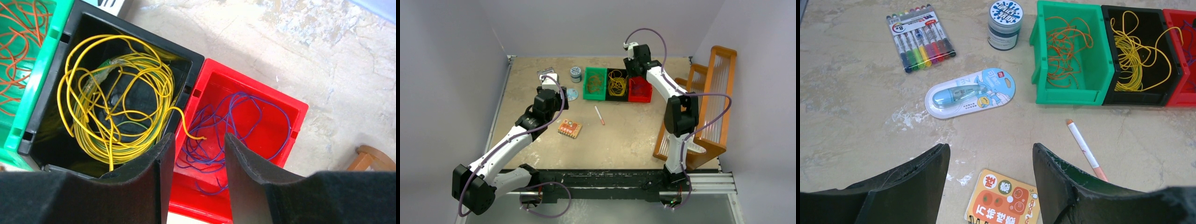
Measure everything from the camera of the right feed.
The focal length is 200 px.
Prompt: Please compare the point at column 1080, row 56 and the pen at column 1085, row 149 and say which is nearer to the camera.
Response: I'd say the pen at column 1085, row 149.

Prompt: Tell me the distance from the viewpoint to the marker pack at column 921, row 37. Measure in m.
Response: Maybe 0.395 metres.

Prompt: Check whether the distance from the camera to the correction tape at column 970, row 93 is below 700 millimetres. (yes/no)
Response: Yes

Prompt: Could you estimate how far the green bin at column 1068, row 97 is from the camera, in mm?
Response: The camera is 347 millimetres from the green bin at column 1068, row 97.

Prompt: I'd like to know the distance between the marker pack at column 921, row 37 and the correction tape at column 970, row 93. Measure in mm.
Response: 158 millimetres or so.

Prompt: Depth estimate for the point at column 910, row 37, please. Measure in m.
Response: That's 0.393 metres.

